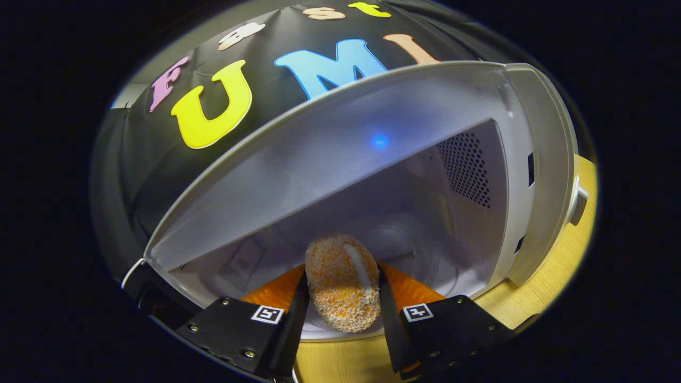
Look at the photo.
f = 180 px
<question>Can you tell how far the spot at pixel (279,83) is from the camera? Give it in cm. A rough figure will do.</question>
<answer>38</answer>
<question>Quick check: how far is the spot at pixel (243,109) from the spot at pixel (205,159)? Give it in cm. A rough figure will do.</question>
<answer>21</answer>
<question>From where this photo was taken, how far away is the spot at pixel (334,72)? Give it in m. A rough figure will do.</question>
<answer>0.39</answer>
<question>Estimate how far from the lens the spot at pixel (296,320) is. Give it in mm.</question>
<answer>68</answer>
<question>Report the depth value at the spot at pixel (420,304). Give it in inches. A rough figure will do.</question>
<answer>3</answer>
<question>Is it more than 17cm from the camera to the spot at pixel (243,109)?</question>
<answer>yes</answer>
